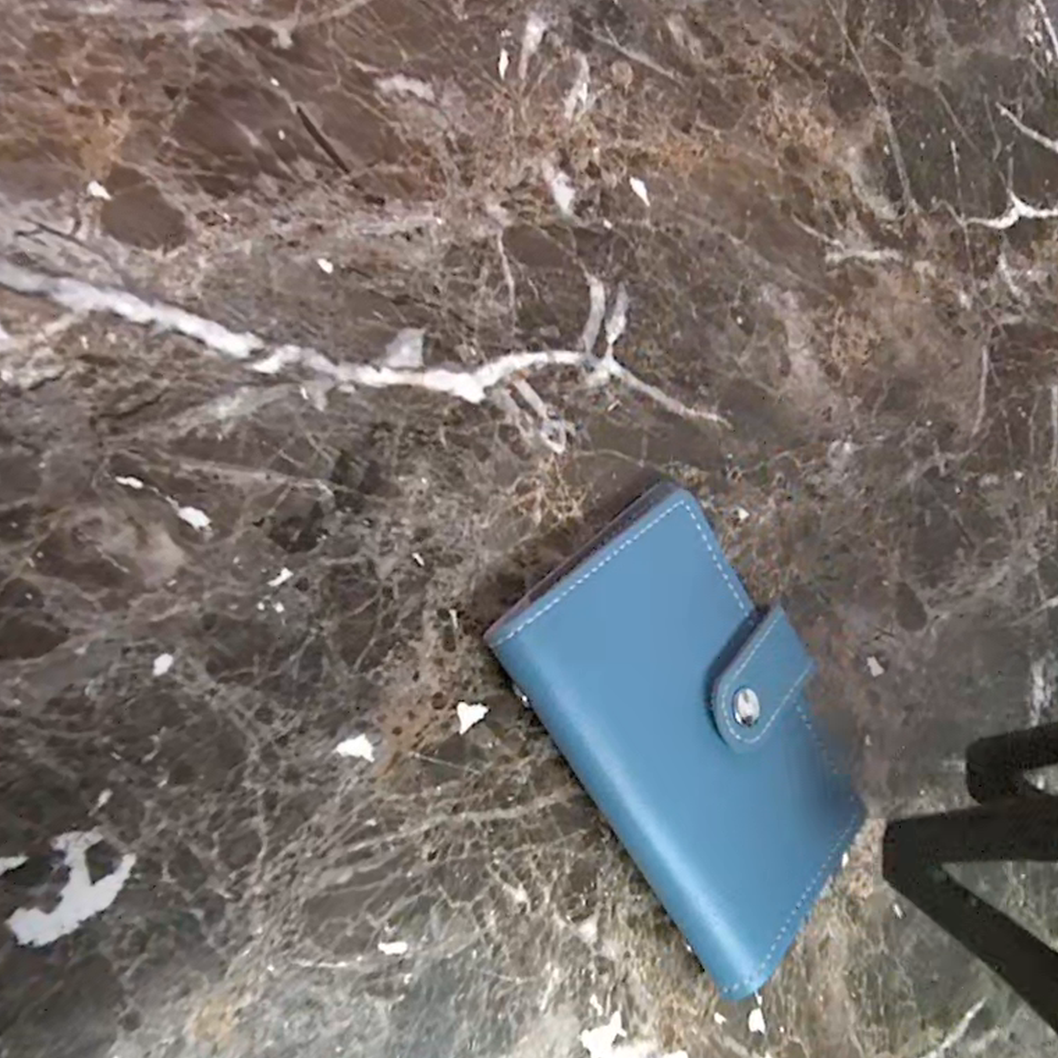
the slate-blue card holder at pixel (664, 675) length estimate ... 10.7 cm
the slate-blue card holder at pixel (664, 675) distance to camera ... 23.4 cm
